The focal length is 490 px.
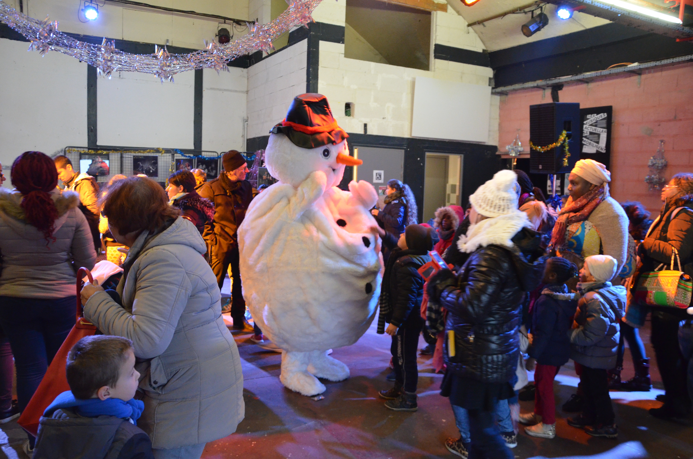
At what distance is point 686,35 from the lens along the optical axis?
5.09m

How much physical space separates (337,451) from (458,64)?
25.4 ft

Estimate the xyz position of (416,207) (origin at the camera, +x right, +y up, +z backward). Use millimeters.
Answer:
(740, 229, -5184)

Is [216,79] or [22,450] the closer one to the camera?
[22,450]

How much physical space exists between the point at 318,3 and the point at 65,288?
2.97 meters

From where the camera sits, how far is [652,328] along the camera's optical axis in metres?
3.23

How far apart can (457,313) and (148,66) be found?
3.87 m

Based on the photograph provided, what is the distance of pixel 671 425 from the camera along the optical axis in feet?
9.98

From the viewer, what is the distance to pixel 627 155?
7.08m

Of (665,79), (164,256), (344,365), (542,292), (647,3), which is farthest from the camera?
(665,79)

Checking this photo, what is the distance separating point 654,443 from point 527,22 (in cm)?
670

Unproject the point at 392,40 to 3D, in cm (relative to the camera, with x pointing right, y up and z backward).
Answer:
(92, 374, -970)

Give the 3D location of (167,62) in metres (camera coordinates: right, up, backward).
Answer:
(-1.65, 1.54, -4.48)

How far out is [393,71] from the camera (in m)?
8.29

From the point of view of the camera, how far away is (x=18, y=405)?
8.73 feet

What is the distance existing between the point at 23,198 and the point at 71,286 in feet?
1.70

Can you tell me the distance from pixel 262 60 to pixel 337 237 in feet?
24.2

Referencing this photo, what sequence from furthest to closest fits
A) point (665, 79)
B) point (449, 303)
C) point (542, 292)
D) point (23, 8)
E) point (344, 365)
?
point (23, 8)
point (665, 79)
point (344, 365)
point (542, 292)
point (449, 303)

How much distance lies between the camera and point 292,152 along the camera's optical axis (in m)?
3.21

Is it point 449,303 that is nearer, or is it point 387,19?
point 449,303

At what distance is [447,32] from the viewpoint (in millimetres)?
8688

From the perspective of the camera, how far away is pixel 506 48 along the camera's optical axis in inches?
345
